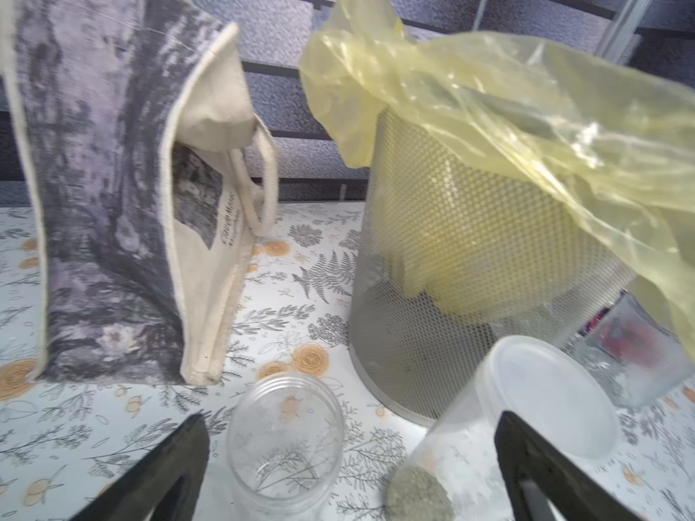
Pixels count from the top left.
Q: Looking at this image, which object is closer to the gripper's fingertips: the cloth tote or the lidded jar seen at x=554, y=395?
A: The lidded jar
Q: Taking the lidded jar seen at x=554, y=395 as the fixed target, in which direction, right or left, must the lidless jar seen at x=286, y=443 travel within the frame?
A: Right
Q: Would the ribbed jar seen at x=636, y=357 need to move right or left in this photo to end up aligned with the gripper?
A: Left
